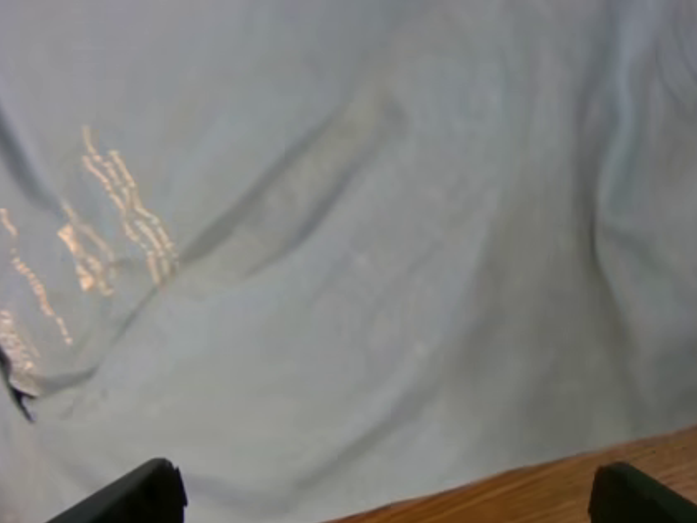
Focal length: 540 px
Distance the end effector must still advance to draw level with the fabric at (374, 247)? 11.7 centimeters
